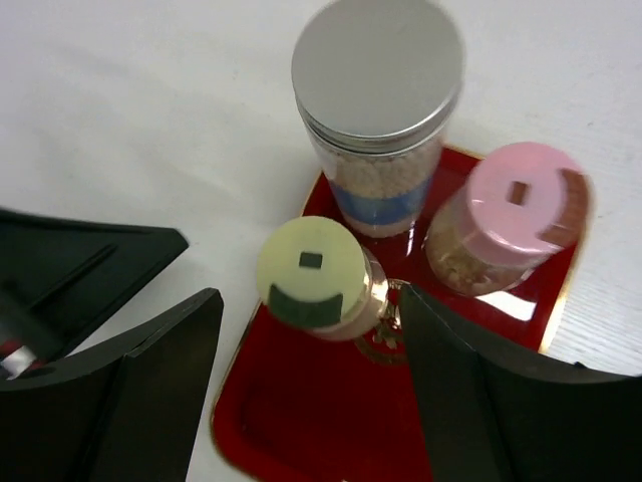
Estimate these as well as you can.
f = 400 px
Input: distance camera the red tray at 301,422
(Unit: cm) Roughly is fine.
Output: I'd say 25 centimeters.
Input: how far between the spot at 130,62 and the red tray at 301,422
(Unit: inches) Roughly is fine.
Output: Close to 13 inches.
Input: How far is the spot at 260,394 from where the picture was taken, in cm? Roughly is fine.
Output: 26 centimeters, roughly.
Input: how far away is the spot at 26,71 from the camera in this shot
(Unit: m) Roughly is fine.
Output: 0.36 meters, roughly.
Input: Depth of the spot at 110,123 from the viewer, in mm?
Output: It's 329 millimeters away.
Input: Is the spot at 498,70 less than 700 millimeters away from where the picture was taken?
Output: Yes
